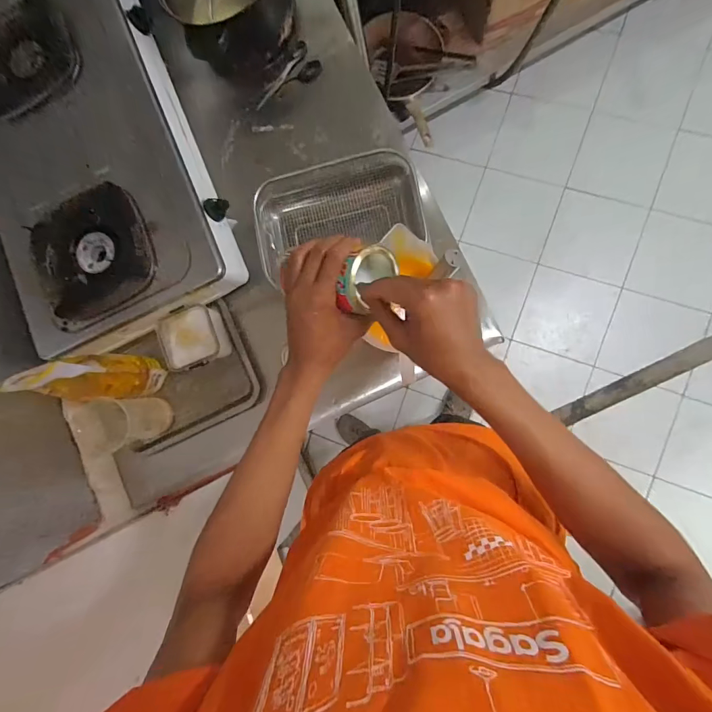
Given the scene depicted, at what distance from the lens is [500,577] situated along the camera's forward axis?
26.7 cm

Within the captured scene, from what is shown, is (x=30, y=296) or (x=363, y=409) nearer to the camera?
(x=30, y=296)

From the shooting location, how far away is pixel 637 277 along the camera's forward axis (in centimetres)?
135.0

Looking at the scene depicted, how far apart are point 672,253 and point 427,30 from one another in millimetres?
1133

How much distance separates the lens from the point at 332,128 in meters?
0.75

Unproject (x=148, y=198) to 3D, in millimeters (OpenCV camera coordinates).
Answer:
(-365, -278, 673)

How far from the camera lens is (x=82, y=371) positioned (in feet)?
1.81

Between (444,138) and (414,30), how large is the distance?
0.34m

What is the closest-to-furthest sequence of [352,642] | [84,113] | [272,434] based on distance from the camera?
[352,642]
[272,434]
[84,113]

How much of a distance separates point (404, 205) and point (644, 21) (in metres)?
1.41

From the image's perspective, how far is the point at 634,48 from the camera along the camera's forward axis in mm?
1341

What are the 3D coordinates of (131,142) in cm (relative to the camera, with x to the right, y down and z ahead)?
(-41.2, -39.2, 69.9)

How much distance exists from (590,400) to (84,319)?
1.49m

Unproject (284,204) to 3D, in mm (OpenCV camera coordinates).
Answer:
(-136, -290, 730)

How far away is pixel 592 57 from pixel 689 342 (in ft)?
3.53

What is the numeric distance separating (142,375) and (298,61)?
2.270ft

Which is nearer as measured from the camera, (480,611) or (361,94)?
(480,611)

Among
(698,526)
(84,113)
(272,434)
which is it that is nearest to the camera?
(272,434)

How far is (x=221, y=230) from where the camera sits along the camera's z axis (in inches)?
27.39

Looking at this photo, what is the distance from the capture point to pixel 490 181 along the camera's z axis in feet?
4.79

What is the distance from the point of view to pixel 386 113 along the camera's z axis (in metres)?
0.73

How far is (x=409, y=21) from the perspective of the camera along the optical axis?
4.114 ft

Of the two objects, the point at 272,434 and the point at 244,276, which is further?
the point at 244,276
